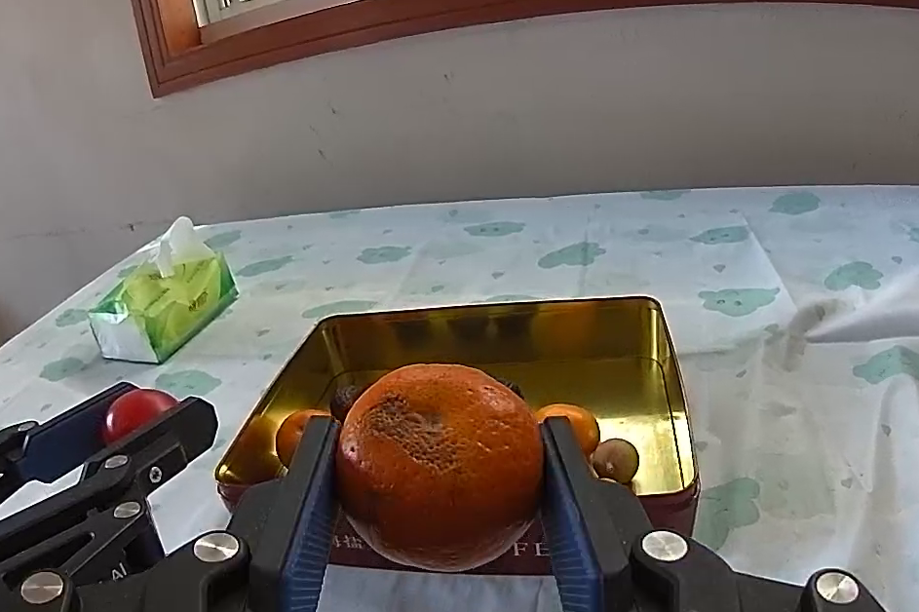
the large orange at (439, 472) width, estimated - 0.037 meters
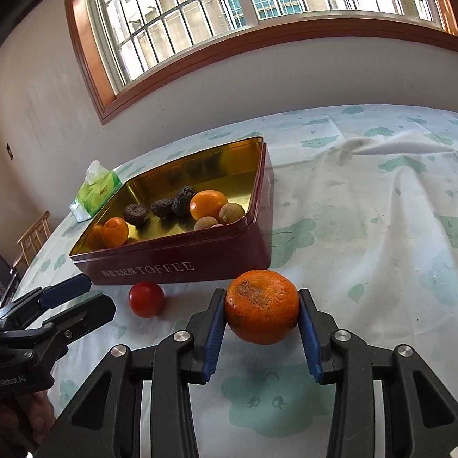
the orange at (262, 299) width, estimated - 0.037 meters
